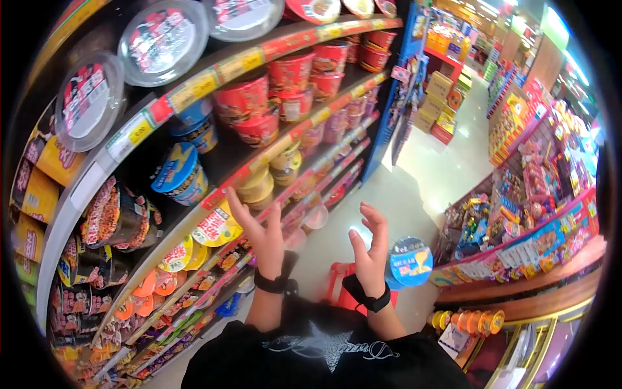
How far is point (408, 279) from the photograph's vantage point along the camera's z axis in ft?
1.401

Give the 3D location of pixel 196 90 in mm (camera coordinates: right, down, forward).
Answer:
(-177, -157, 248)

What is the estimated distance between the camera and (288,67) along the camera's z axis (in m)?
0.382

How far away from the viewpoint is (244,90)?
0.319 m

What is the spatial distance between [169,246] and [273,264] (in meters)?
0.332

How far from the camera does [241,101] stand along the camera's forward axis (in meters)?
0.349

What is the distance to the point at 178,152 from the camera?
380 mm

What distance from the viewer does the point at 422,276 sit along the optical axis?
0.432 metres

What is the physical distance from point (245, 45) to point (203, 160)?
352mm

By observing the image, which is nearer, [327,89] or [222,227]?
[222,227]

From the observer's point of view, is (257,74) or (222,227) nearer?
(257,74)

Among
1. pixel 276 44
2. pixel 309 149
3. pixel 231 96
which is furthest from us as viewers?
pixel 309 149

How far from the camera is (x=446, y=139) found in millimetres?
1906

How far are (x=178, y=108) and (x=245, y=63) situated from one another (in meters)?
0.136

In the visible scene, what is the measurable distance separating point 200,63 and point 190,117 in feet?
0.680

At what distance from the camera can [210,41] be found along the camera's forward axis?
8.90 inches

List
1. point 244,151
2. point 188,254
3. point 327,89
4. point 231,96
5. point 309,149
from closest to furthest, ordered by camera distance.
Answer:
point 231,96
point 188,254
point 327,89
point 244,151
point 309,149

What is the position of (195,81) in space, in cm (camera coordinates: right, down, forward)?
(-17.8, -17.1, 23.9)

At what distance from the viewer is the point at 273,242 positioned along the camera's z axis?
287 mm

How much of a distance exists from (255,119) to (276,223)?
25.0 cm

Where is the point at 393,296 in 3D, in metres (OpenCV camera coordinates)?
(0.453, 0.569, 0.881)

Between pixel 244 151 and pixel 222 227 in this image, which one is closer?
pixel 222 227

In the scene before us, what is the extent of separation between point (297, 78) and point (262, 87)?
11.1 centimetres
